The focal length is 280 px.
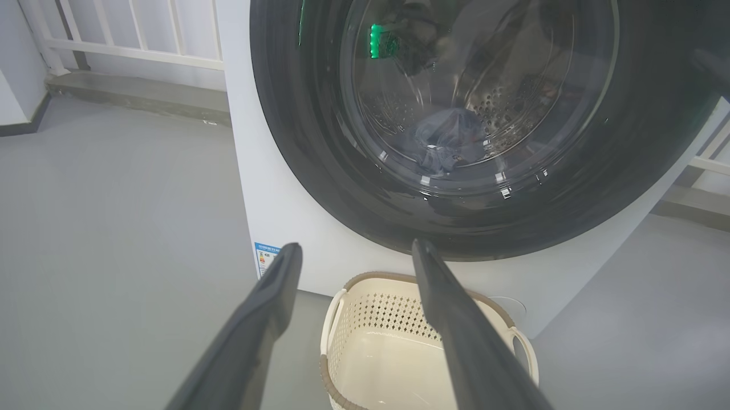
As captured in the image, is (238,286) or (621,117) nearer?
(621,117)

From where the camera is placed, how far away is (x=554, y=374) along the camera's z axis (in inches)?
21.06

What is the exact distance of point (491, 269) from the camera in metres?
0.47

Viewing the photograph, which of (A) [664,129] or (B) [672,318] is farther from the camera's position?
(B) [672,318]

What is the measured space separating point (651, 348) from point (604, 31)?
28.66 inches

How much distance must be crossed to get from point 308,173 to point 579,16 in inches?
13.60

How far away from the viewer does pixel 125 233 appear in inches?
26.67

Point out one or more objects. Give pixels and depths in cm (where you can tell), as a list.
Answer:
- drum (502, 108)
- washing machine door (308, 142): 36.0 cm

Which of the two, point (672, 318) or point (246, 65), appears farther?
point (672, 318)

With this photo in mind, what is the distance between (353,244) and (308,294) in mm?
201

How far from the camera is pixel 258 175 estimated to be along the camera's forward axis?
0.43 metres

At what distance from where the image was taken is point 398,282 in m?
0.50

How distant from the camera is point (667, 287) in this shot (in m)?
0.78

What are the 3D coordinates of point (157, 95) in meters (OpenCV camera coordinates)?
(-0.940, -0.554, 1.205)

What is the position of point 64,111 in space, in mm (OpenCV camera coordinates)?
(-1360, -484, 1164)

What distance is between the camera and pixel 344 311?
46.9 cm

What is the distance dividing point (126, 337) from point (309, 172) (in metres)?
0.46

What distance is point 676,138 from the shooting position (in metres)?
0.27
